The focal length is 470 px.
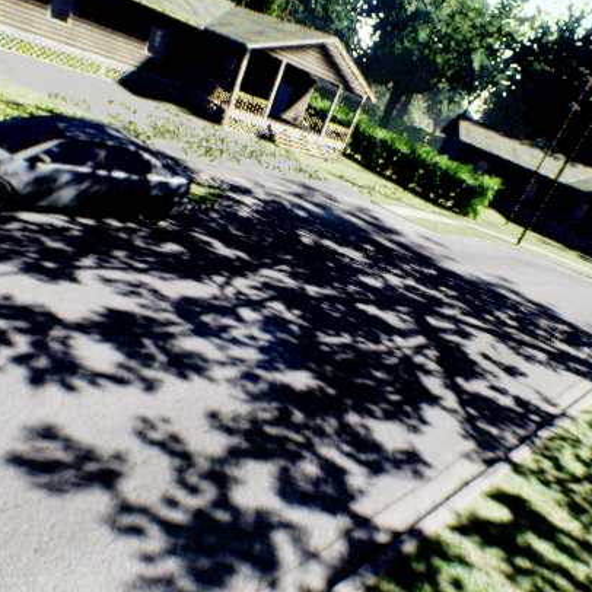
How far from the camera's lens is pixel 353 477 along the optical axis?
19.4 ft

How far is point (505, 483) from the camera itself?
6.77 m

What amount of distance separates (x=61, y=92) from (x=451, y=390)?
18402mm

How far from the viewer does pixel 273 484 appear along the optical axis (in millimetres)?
5335

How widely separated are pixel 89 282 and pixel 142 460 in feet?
11.5

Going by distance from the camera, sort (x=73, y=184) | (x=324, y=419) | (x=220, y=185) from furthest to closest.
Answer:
1. (x=220, y=185)
2. (x=73, y=184)
3. (x=324, y=419)

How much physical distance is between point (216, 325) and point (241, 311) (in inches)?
31.9

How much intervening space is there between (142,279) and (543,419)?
26.3 ft

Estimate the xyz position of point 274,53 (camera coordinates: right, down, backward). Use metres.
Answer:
(-1.15, -13.34, -24.66)

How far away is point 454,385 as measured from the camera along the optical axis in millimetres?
9014

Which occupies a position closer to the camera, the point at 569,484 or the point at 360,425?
the point at 360,425

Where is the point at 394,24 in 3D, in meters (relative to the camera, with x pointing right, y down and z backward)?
(15.58, -43.15, -70.78)

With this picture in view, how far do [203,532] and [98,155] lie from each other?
7108 mm

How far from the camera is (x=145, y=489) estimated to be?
469 centimetres

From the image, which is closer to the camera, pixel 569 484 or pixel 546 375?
pixel 569 484

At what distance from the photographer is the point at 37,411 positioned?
4964mm

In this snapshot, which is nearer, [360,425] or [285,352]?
[360,425]

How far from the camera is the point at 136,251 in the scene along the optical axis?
29.1 ft

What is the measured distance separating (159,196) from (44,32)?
61.2 feet

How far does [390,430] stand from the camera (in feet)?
23.0

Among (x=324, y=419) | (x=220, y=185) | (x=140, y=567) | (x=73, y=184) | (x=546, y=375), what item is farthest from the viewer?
(x=220, y=185)

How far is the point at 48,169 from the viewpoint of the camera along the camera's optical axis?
8219 mm

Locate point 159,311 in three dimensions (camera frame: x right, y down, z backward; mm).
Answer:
(-2147, 213, -7417)
